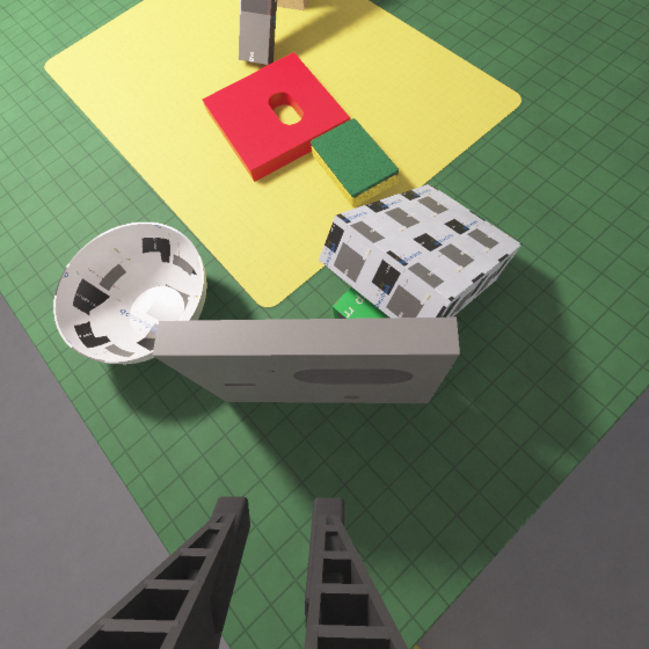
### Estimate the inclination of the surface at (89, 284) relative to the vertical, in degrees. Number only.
32

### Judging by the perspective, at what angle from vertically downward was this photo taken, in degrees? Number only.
22

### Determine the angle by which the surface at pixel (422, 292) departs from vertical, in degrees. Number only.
34

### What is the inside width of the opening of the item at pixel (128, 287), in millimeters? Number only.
155

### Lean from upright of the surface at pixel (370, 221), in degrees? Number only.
56

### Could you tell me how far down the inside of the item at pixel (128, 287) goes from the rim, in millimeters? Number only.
64

